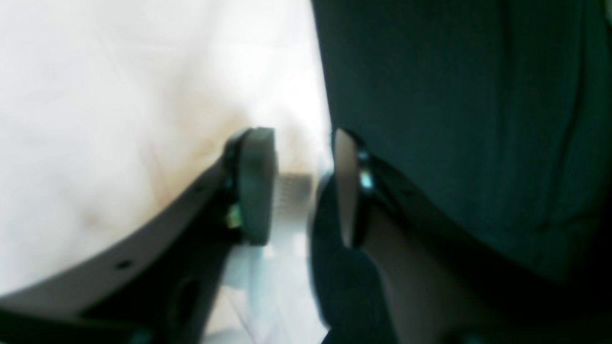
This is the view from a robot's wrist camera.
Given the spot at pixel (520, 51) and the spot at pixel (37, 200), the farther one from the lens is the spot at pixel (520, 51).
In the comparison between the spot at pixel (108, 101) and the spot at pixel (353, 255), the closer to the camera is the spot at pixel (108, 101).
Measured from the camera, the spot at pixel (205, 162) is 0.177 m away.
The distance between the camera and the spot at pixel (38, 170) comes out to 0.166 m.
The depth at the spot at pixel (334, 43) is 0.181 m.
